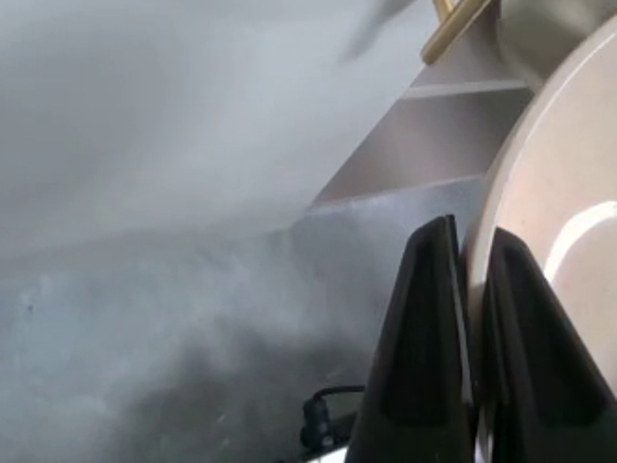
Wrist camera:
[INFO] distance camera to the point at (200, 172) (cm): 51
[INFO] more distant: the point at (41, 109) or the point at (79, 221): point at (79, 221)
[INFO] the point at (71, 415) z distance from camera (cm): 72
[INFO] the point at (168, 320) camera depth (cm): 77
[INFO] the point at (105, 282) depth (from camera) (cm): 76
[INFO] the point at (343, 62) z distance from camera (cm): 37
